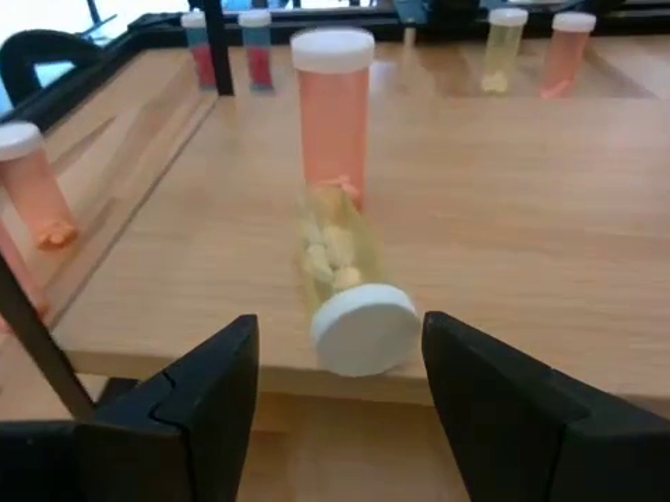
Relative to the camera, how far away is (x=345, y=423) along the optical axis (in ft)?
0.511

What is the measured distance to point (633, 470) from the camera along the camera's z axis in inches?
1.95

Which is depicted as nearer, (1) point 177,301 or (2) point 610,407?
(2) point 610,407

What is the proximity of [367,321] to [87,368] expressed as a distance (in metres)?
0.085

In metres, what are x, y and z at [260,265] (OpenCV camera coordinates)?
(-0.025, 0.005, 0.151)

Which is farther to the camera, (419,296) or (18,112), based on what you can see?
(18,112)

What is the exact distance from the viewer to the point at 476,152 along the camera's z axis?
0.689 feet

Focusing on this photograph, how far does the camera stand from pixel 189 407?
0.061 metres

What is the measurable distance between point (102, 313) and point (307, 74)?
9.8 cm

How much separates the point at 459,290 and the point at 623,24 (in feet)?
1.706

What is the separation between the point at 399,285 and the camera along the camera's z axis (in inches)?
5.69

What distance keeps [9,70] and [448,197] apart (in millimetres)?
431

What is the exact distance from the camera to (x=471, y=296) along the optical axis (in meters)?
0.141

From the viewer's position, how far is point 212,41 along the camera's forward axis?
0.831 ft

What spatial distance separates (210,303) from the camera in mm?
137

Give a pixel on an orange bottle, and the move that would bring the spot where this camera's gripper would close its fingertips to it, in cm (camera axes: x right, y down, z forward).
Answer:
[334,119], offset (-0.2, -6.4, 4.0)

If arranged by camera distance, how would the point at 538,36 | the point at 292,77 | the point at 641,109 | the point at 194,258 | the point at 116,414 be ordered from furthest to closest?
1. the point at 538,36
2. the point at 292,77
3. the point at 641,109
4. the point at 194,258
5. the point at 116,414

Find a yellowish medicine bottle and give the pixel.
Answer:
(334,265)

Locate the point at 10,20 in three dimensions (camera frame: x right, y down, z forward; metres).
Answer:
(-2.206, -1.573, 2.891)
